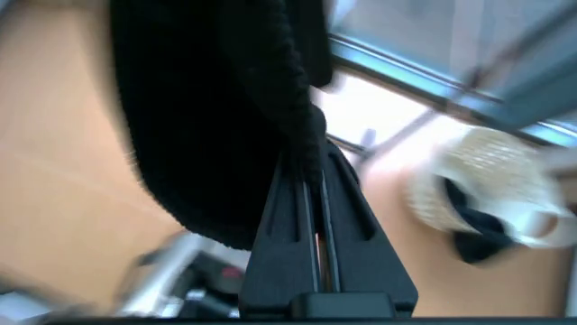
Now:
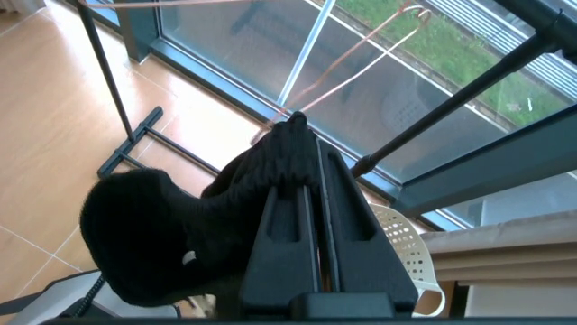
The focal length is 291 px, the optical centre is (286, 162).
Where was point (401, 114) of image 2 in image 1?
[501, 14]
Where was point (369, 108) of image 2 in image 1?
[456, 17]
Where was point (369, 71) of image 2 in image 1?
out of view
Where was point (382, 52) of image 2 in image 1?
out of view
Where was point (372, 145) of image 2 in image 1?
[461, 62]
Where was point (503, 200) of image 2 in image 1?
out of view
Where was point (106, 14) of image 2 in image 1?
out of view
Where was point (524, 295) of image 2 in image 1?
out of view
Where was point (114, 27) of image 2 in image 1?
out of view
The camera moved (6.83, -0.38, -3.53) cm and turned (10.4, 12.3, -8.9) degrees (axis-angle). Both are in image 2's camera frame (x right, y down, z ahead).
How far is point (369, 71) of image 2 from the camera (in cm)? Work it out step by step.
In image 1: out of view, so can't triangulate
Estimated depth ≈ 106.5 cm
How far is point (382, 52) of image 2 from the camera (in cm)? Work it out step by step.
In image 1: out of view, so can't triangulate
Estimated depth ≈ 97.5 cm
